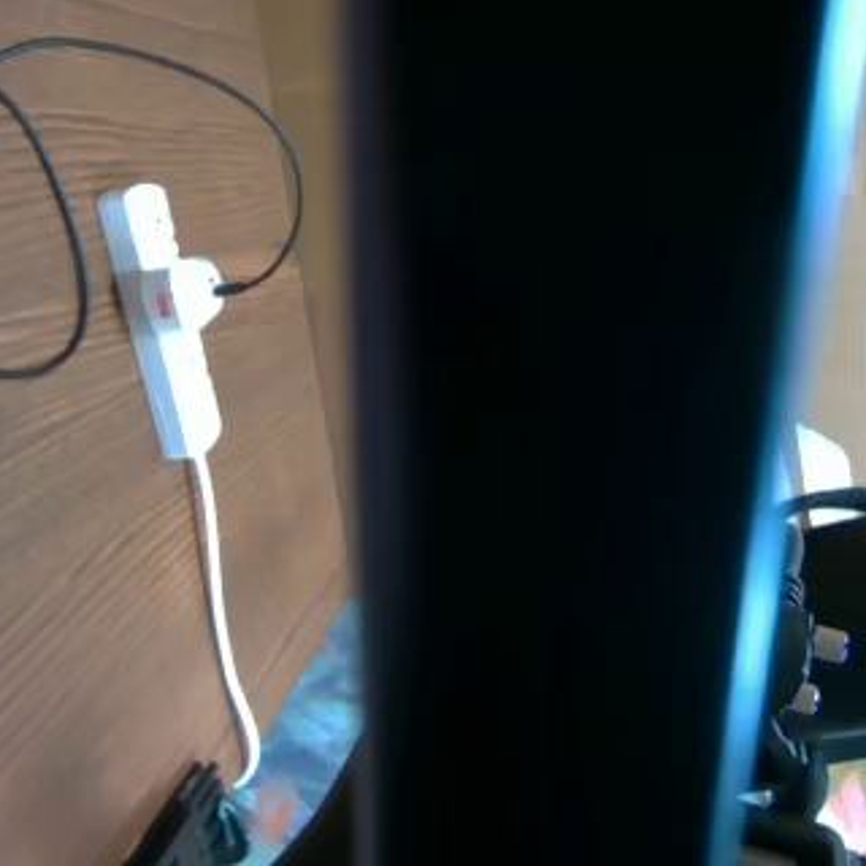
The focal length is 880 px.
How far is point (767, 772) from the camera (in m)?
0.249
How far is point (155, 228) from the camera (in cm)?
64.2
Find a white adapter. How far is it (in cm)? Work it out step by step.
Location: (166, 282)
Edge pixels: (142, 185), (213, 444)
Apparent span = √((213 - 142)² + (444 - 185)²) = 269 px
Real span ≈ 20.4 cm
Depth = focal length × real span / apparent span = 880 × 20.4 / 269 = 66.7 cm
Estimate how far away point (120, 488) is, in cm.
61.2
